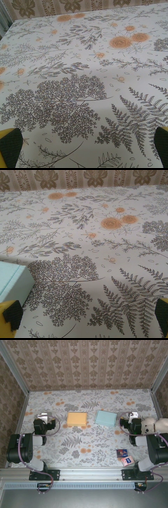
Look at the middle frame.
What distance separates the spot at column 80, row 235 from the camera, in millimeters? Depth: 255 mm.
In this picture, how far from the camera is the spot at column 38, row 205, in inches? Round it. 13 in.
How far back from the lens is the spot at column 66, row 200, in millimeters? About 344 mm from the camera.
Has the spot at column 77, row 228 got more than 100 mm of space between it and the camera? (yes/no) yes
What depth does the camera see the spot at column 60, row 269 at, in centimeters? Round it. I'd estimate 21 cm.
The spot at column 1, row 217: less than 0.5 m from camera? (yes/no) yes
